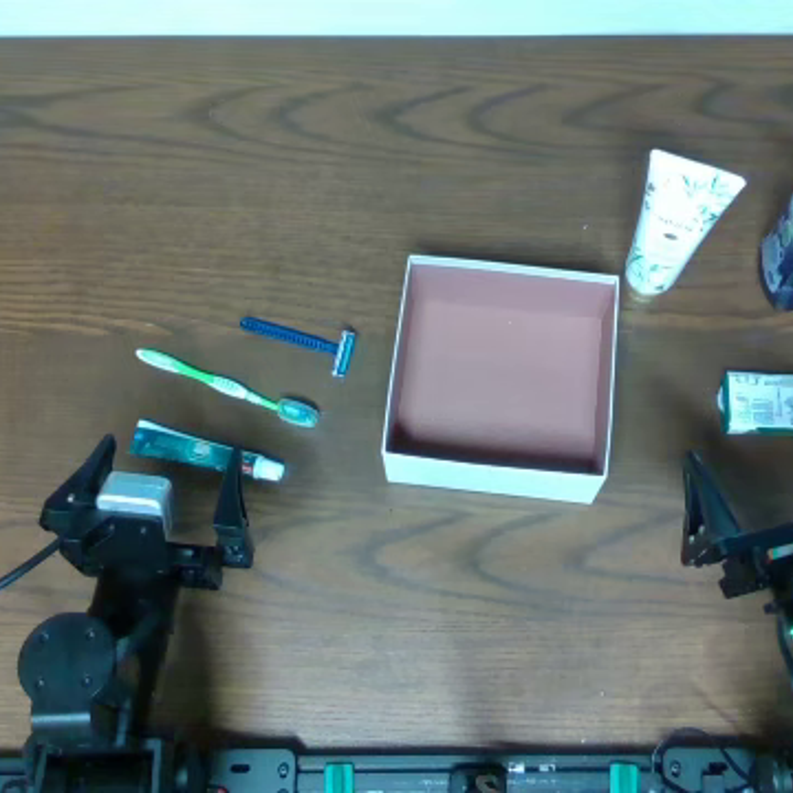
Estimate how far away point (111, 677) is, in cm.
59.2
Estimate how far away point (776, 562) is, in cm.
64.9
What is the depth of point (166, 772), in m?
0.66
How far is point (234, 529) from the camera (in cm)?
69.7
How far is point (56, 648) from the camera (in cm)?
59.4
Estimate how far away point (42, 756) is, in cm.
64.5
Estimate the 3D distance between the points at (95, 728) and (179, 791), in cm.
14.5
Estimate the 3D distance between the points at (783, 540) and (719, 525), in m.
0.04
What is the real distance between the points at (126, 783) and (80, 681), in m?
0.09
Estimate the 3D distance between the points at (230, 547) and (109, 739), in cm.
15.5
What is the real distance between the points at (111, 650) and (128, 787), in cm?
10.0
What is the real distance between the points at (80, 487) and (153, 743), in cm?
18.3
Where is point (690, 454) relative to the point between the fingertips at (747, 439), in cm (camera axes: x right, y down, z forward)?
-4.6, 1.0, -1.8
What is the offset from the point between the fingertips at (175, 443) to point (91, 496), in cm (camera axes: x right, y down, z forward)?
-6.1, 3.9, -0.6
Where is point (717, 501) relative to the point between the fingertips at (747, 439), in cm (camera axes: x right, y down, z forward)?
-3.7, 3.9, -5.2
